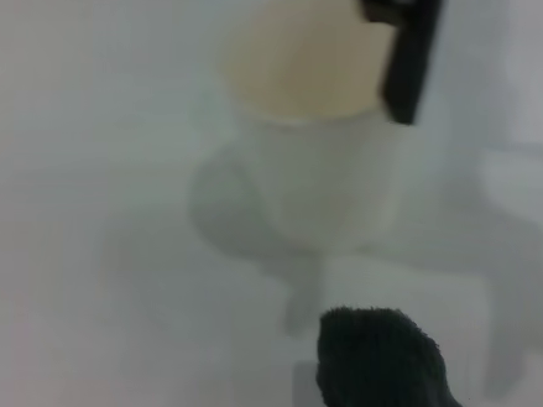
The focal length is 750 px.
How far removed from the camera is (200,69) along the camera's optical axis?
1.223 ft

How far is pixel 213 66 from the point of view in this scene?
37.4 centimetres

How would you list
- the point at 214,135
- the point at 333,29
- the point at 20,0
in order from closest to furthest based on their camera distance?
the point at 333,29 < the point at 214,135 < the point at 20,0

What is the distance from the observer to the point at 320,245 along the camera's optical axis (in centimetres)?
29.5

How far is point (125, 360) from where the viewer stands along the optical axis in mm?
270

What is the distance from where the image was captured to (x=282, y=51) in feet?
0.88

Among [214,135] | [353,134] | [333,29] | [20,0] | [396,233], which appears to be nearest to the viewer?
[353,134]

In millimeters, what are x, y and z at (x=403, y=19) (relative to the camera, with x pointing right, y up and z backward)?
(33, 46, -188)

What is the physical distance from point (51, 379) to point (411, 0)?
17.9cm

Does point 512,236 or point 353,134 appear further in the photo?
point 512,236

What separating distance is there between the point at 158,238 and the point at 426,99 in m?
0.14

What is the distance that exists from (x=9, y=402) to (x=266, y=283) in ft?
0.33

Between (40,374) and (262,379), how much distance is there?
8.0 cm

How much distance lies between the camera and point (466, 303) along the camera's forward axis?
0.28 meters

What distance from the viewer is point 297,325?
0.27 m

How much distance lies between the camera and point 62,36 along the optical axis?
1.312 ft

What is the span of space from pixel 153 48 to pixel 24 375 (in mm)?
187

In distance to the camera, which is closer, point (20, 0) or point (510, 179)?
point (510, 179)

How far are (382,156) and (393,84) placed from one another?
5.4 centimetres

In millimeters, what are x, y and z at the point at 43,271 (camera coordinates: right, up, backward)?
(-91, -27, -299)

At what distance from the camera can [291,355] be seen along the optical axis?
0.27 m

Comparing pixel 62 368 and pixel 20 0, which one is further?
pixel 20 0

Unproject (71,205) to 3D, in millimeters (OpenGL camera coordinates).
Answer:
(-86, -1, -321)
